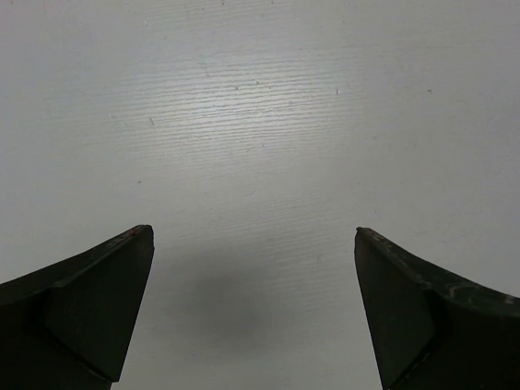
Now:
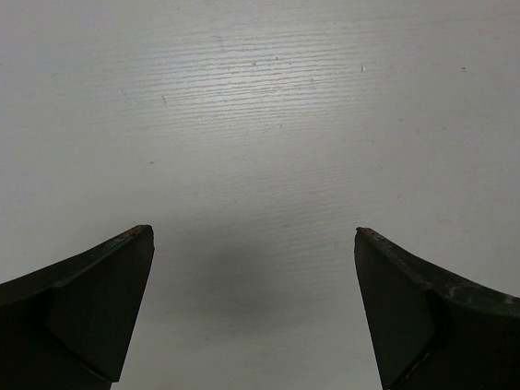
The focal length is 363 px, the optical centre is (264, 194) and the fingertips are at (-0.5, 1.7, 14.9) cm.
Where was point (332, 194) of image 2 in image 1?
[313, 209]
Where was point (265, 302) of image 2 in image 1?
[253, 315]
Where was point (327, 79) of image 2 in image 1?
[305, 102]
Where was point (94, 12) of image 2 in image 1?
[85, 41]
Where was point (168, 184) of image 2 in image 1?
[155, 202]
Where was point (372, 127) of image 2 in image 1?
[348, 145]
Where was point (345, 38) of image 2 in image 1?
[320, 64]
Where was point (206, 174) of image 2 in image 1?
[192, 192]
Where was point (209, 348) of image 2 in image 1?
[198, 364]
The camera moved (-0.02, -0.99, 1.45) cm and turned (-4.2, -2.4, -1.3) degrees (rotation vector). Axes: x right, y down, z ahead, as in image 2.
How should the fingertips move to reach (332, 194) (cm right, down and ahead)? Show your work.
Same point in image 1: (313, 209)
Lens distortion: small, but there's too little parallax to triangulate reliably
Depth by eye ≈ 31.4 cm
Right of the camera = (x − centre x) × depth ÷ focal length = (332 − 264) × 31.4 ÷ 363 = 5.9 cm
Down from the camera = (y − centre y) × depth ÷ focal length = (194 − 194) × 31.4 ÷ 363 = 0.0 cm
Offset = (right, down, depth) − fingertips = (5.9, 0.0, 31.4) − (-0.5, 1.7, 14.9) = (6.4, -1.7, 16.5) cm
If I closed now, would that point be between the fingertips? no
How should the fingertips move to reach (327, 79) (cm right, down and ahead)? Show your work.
Same point in image 1: (305, 102)
Lens distortion: small
With the camera's turn undone = (305, 102) rotated by (4.2, 2.4, 1.3) degrees = (324, 74)
Shift in y = 74 − 79 = -5 px, too small to triangulate
Depth by eye ≈ 30.1 cm
Right of the camera = (x − centre x) × depth ÷ focal length = (327 − 264) × 30.1 ÷ 363 = 5.2 cm
Down from the camera = (y − centre y) × depth ÷ focal length = (79 − 194) × 30.1 ÷ 363 = -9.5 cm
Offset = (right, down, depth) − fingertips = (5.2, -9.5, 30.1) − (-0.5, 1.7, 14.9) = (5.7, -11.2, 15.2) cm
If I closed now, would that point be between the fingertips? no
